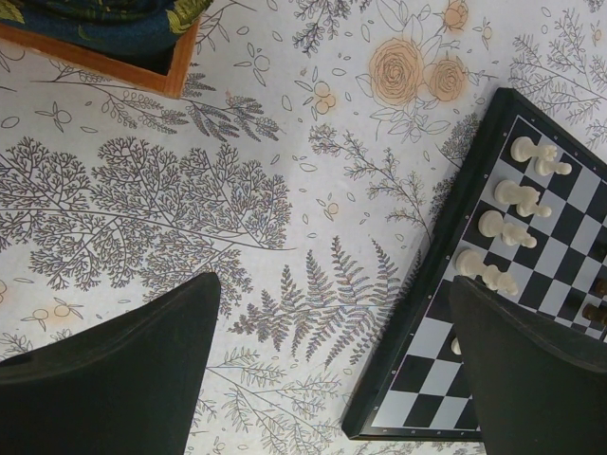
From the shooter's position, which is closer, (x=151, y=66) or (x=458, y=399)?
(x=151, y=66)

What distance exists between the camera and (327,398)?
303 millimetres

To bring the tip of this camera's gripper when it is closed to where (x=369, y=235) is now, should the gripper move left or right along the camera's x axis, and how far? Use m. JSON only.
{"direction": "right", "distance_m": 0.033}

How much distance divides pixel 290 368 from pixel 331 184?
13.0 centimetres

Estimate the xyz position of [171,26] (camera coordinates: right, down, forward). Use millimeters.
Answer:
(-43, -66, 139)

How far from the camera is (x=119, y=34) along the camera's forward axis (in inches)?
5.39

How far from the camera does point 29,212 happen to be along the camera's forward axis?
0.659 ft

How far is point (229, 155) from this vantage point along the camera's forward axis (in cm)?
22.6

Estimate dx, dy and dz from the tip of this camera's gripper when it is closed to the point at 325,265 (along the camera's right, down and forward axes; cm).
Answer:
(0.3, 0.5, 12.0)

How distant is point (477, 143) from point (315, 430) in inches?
9.65

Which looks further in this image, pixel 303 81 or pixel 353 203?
pixel 353 203

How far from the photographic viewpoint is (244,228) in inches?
9.48

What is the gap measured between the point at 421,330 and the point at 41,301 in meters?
0.236

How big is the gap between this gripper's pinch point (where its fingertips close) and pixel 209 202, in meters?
0.108

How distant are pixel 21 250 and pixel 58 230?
0.018 metres

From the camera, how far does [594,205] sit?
333 mm

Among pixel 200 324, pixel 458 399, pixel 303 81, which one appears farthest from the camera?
pixel 458 399

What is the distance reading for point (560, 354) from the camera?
0.073 metres

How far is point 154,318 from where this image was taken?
101mm

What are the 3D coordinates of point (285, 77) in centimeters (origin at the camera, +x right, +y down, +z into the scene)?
(-1.0, -8.2, 22.4)

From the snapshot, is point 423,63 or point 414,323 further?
point 414,323

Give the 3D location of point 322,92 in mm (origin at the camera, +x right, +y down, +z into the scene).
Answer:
(12, -77, 234)

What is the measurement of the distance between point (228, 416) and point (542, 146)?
28.0 cm

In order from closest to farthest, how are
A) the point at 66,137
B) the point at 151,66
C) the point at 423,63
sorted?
the point at 151,66 → the point at 66,137 → the point at 423,63

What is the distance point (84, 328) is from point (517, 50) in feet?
1.067

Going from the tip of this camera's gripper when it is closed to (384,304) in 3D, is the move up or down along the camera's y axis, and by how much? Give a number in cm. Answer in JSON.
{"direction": "down", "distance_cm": 3.7}

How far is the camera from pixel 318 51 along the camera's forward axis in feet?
0.743
